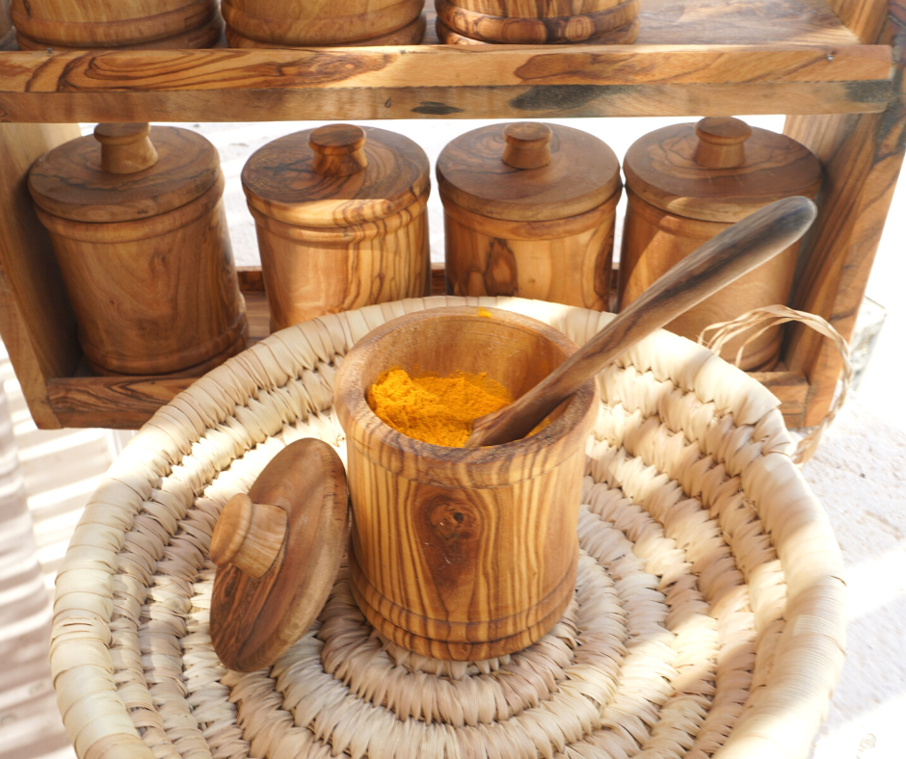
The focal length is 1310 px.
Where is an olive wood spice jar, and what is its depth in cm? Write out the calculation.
Location: (144, 248)
Edge pixels: (101, 124), (184, 367)
Span in the image = √((184 − 101)² + (367 − 124)²) = 257 px
True span ≈ 9.3 cm
Depth = focal length × true span / span in the image = 1310 × 9.3 / 257 = 47.4 cm
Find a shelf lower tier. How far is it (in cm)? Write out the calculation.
Location: (157, 392)
Edge pixels: (47, 386), (799, 375)
Span in the image = √((799 − 47)² + (386 − 375)²) = 752 px
True span ≈ 28.8 cm
Depth = focal length × true span / span in the image = 1310 × 28.8 / 752 = 50.2 cm
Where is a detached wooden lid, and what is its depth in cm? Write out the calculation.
Location: (278, 555)
Edge pixels: (235, 670), (320, 441)
Span in the image = √((320 − 235)² + (670 − 441)²) = 244 px
True span ≈ 6.6 cm
Depth = focal length × true span / span in the image = 1310 × 6.6 / 244 = 35.4 cm
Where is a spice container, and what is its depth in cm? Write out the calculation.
Location: (464, 503)
Edge pixels: (461, 309), (466, 659)
Span in the image = √((466 − 461)² + (659 − 309)²) = 350 px
True span ≈ 9.5 cm
Depth = focal length × true span / span in the image = 1310 × 9.5 / 350 = 35.6 cm
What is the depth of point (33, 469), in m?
0.57
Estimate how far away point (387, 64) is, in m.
0.41
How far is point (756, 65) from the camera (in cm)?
40.5
